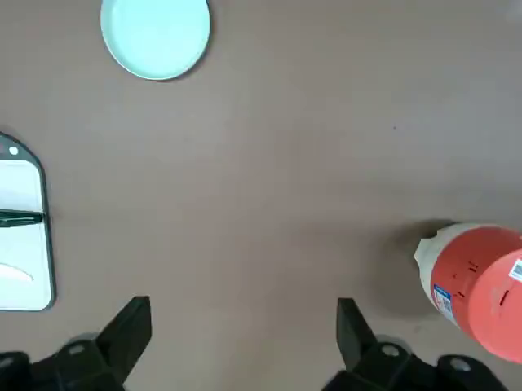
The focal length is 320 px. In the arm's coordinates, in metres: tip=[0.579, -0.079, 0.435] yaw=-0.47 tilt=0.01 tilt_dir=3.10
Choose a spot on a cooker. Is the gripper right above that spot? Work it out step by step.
Cooker: at (476, 284)
Going straight down, the gripper lands at: (264, 195)
Gap right in the image ≈ 0.287 m
Gap up in the image ≈ -0.101 m
Image right, in the arm's axes = (cos(yaw), sin(yaw)) = (cos(-0.47), sin(-0.47)) = (0.892, -0.453)
Image up, in the arm's axes = (-sin(yaw), cos(yaw)) = (0.453, 0.892)
Move = gap right * image right + gap up * image up = 0.287 * (0.892, -0.453) + (-0.101) * (0.453, 0.892) = (0.210, -0.220) m
Goal = tip + move = (0.579, -0.079) + (0.210, -0.220) = (0.789, -0.299) m
Length of the move = sqrt(0.210^2 + (-0.220)^2) = 0.304 m
Lined up (within 0.02 m)? 0.304 >= 0.02, so no
